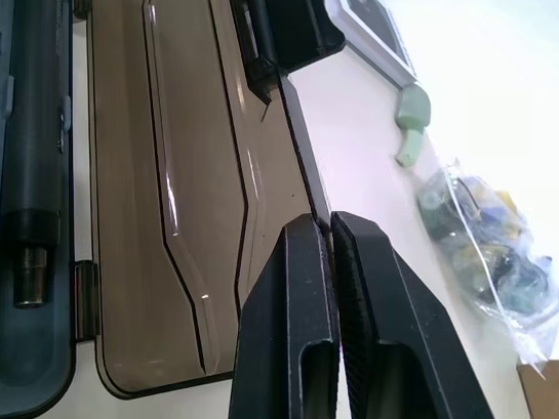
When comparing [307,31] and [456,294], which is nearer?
[307,31]

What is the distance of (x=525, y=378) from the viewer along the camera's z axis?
51.1cm

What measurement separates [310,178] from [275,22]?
2.07 inches

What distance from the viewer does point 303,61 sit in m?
0.119

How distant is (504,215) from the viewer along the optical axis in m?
0.471

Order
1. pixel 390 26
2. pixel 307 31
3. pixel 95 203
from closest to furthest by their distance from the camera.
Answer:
pixel 307 31
pixel 95 203
pixel 390 26

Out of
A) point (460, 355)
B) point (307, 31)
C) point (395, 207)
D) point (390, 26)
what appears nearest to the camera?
point (460, 355)

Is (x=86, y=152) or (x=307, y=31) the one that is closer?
(x=307, y=31)

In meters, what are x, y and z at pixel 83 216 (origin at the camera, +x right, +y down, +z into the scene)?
(-0.077, 0.003, 0.158)

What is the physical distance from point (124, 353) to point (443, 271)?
15.47 inches

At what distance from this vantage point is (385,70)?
590 millimetres

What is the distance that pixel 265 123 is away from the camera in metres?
0.122

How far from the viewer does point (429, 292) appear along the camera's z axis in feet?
0.228

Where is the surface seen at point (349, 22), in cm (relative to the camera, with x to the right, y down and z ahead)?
(8.5, -22.8, 49.0)

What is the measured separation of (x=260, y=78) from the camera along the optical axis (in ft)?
0.403

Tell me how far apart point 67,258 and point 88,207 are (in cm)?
2.4

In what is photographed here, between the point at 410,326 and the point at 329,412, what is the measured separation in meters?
0.018

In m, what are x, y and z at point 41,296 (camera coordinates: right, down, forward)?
(-0.080, 0.029, 0.134)

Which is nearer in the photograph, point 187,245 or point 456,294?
point 187,245

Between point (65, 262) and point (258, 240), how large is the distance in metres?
0.078

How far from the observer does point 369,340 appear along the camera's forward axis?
62 mm

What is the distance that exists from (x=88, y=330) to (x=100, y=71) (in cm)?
11.8

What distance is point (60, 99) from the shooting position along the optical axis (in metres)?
0.163
